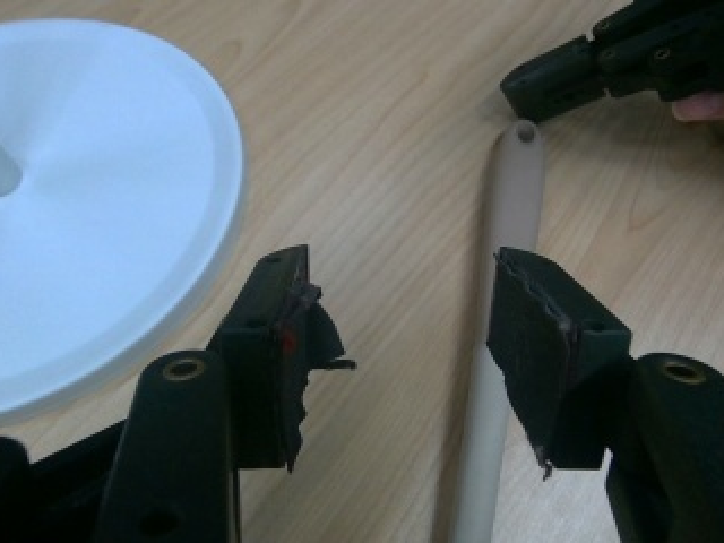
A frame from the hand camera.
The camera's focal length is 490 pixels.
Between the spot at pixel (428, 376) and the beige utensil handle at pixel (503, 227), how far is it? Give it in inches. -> 2.7 inches.
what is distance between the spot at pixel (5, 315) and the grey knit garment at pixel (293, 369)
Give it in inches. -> Not in the image.
